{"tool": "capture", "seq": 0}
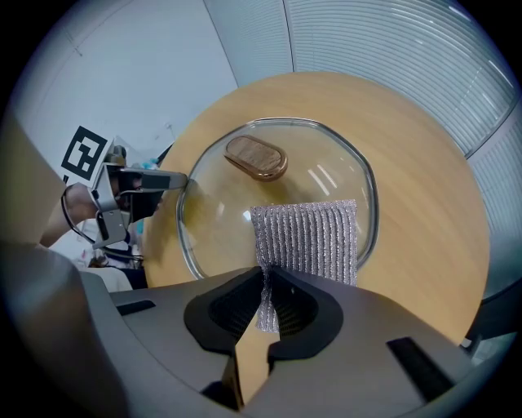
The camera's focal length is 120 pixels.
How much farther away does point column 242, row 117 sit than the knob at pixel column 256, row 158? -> 15.5 centimetres
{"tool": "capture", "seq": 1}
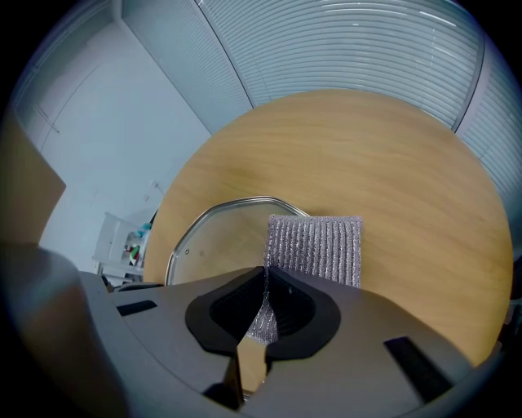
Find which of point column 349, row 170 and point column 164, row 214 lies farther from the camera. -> point column 164, row 214
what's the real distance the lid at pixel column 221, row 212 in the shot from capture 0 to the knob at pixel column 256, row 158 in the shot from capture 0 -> 10.0 centimetres
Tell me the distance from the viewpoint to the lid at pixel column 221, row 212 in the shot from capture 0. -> 16.9 centimetres
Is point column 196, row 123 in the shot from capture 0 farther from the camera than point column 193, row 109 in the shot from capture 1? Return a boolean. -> false
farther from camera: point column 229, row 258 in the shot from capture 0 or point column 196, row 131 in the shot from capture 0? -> point column 196, row 131 in the shot from capture 0
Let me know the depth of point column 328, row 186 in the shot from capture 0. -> 14.9 centimetres
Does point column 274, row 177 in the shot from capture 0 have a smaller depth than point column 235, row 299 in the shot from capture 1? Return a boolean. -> false
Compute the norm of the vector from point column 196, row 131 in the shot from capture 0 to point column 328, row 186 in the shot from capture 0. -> 34.6 centimetres
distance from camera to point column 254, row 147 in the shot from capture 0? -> 10.6 centimetres
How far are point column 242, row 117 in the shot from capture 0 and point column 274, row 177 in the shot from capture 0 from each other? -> 25.8 centimetres
